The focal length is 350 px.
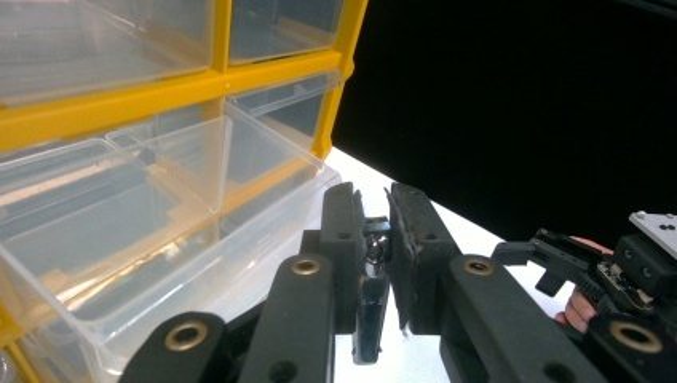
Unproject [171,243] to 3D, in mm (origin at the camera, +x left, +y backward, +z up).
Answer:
(104, -215, -32)

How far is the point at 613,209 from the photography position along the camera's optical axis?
1.008 m

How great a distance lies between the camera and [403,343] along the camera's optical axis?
1.096 feet

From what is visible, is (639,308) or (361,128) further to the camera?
(361,128)

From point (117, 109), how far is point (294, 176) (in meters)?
0.089

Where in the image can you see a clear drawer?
(160, 240)

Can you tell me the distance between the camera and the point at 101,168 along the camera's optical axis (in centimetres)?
15.3

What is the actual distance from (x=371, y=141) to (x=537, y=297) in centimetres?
96.6

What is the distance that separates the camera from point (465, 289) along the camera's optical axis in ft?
0.207

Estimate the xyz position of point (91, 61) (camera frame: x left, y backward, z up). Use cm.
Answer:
(9.6, -13.3, 5.1)

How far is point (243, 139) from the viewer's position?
0.196 metres

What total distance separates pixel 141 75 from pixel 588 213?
123.5 cm

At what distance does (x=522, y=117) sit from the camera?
40.97 inches

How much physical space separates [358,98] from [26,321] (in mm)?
1215

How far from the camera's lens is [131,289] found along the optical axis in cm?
20.8

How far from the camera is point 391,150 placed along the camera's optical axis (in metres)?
1.303

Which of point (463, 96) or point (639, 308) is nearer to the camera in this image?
point (639, 308)

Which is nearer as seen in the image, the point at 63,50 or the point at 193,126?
the point at 63,50
